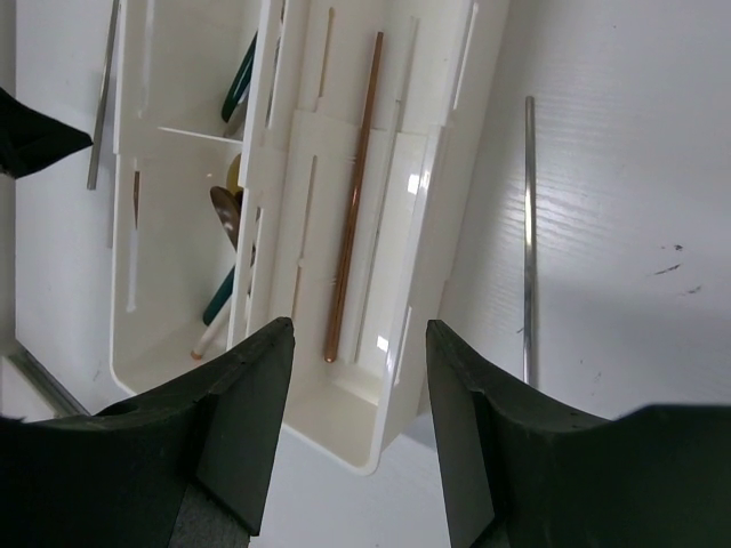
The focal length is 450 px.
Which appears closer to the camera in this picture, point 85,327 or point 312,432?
point 312,432

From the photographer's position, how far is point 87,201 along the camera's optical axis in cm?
53.7

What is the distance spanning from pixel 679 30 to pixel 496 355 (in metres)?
0.19

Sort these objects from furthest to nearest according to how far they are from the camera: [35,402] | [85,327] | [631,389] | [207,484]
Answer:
[35,402] → [85,327] → [631,389] → [207,484]

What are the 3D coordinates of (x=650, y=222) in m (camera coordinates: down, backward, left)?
(-0.024, -0.220, -0.136)

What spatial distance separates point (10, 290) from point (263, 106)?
0.71 metres

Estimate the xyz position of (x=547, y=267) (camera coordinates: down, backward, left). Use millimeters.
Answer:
(-2, -249, -96)

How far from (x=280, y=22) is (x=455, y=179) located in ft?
0.41

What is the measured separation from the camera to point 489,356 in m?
0.27

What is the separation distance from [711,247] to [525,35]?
5.65 inches

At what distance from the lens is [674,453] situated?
0.03m

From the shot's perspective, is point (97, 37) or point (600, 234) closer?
point (600, 234)

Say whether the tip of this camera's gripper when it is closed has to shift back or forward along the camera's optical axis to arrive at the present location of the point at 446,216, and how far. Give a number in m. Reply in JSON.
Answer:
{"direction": "forward", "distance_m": 0.100}

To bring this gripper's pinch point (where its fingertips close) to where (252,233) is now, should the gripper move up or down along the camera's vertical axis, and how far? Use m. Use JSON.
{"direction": "up", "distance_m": 0.041}

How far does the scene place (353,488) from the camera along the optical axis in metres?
0.35

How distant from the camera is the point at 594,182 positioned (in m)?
0.23

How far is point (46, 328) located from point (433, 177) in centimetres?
67.8

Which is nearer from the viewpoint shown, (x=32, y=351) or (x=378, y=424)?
(x=378, y=424)

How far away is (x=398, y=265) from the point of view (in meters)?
0.30

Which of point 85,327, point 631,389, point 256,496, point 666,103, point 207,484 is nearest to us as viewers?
point 207,484

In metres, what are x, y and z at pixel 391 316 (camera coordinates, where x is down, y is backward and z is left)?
(0.031, -0.306, -0.011)

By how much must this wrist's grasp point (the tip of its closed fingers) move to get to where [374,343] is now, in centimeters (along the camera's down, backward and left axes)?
(3.2, -16.8, -0.5)

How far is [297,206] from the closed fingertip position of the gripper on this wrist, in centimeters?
14.4

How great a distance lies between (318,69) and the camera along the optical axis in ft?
0.85

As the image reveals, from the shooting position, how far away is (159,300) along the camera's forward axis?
14.68 inches

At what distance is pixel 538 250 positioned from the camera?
0.824 ft

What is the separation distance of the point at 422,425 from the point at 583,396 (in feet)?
0.36
